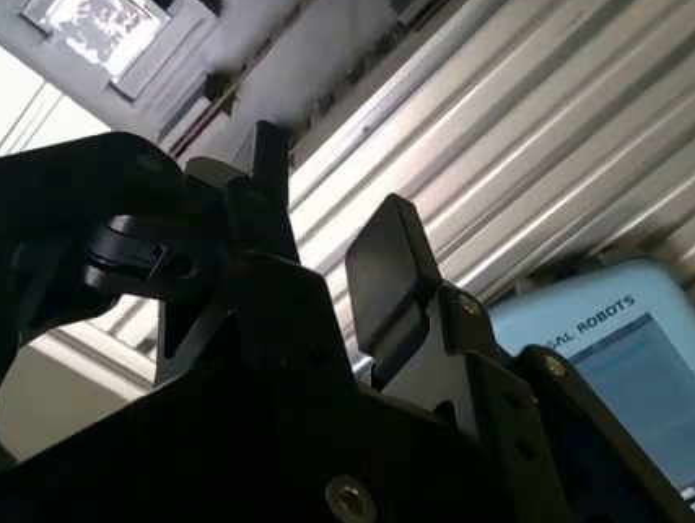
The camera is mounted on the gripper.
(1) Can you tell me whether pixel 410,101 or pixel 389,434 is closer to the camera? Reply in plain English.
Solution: Of pixel 410,101 and pixel 389,434, the one in front from the camera's view is pixel 389,434.
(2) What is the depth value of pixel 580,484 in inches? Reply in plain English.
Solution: Pixel 580,484 has a depth from the camera of 4.0 inches.
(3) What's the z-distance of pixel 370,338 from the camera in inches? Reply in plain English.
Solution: From where the picture was taken, pixel 370,338 is about 5.2 inches away.
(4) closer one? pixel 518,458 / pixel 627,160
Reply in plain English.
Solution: Comparing how far pixel 518,458 and pixel 627,160 are from the camera, the nearer is pixel 518,458.
